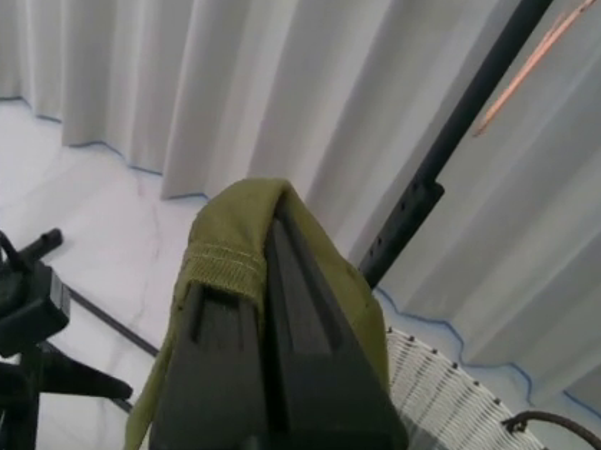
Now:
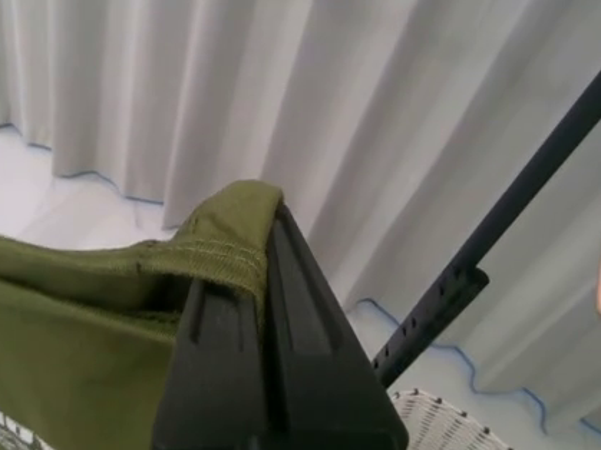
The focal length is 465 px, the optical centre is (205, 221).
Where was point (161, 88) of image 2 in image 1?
[166, 58]
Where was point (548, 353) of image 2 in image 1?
[534, 324]
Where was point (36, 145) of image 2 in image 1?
[45, 117]
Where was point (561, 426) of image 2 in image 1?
[545, 398]
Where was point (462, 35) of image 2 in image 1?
[453, 3]
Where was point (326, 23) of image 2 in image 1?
out of view
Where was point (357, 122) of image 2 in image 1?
[352, 90]
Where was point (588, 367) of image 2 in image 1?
[573, 338]
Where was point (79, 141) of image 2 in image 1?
[88, 111]
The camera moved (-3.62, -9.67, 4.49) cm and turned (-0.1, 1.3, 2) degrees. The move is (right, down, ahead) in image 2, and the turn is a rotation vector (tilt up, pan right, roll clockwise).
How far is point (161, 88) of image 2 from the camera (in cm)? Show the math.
Match in image 1: (166, 58)
Lens distortion: small
With the camera's turn undone = (166, 58) rotated by (0.1, -1.3, -2) degrees = (150, 58)
Shift in y = 58 − 88 = -30 px
Pixels from centre = 58 − 221 = -163 px
Depth = (focal length × move down − pixels from centre × move ahead) / shift = (465 × (-9.67) − (-163) × 4.49) / (-30) = (-4496.55 − (-731.87)) / (-30) = -3764.68 / (-30) = 125.5 cm
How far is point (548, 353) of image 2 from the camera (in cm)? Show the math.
Match in image 1: (534, 324)
Lens distortion: too large to triangulate
Depth ≈ 111.6 cm
